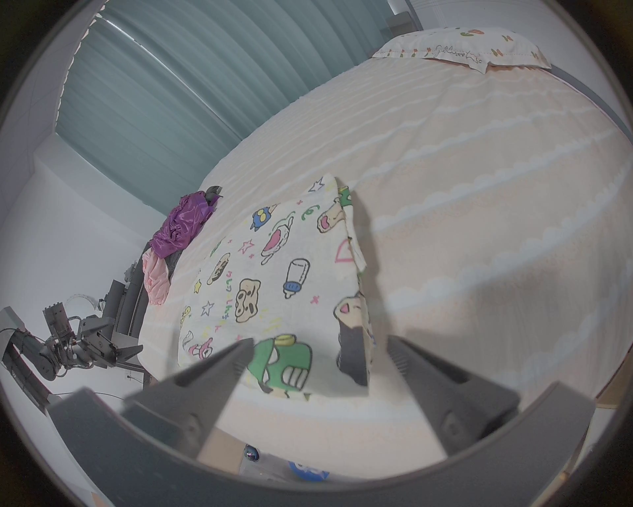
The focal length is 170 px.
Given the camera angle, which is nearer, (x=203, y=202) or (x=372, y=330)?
(x=372, y=330)

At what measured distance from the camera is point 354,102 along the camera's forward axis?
34.3 cm

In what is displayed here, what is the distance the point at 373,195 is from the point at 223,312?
0.22 meters

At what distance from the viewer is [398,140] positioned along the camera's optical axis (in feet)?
0.64

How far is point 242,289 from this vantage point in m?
0.18

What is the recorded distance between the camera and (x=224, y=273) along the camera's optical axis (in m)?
0.20

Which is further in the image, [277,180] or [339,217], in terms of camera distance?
[277,180]

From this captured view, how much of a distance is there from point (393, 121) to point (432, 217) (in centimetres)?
20.2

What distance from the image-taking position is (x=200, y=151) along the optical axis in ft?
4.30

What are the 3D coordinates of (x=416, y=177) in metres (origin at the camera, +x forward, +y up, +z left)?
(0.158, 0.081, -0.107)

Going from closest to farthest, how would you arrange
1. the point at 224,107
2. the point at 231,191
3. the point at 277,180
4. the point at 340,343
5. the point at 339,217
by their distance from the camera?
the point at 340,343 < the point at 339,217 < the point at 277,180 < the point at 231,191 < the point at 224,107

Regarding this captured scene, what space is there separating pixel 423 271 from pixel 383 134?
0.22m

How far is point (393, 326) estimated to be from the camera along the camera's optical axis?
113mm

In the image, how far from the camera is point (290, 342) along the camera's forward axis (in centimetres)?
11.0

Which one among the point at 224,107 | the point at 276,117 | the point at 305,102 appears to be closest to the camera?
the point at 305,102

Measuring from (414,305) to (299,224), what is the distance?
12.9 centimetres

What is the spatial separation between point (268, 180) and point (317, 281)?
0.994 ft

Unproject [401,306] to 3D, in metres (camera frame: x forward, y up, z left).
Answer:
(0.116, -0.039, -0.063)

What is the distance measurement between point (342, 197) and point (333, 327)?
0.393 feet

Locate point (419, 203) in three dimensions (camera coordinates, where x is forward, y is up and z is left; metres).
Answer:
(0.144, 0.048, -0.098)

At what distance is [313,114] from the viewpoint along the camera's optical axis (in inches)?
18.17

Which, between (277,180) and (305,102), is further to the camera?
(305,102)

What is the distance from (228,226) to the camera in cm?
36.0
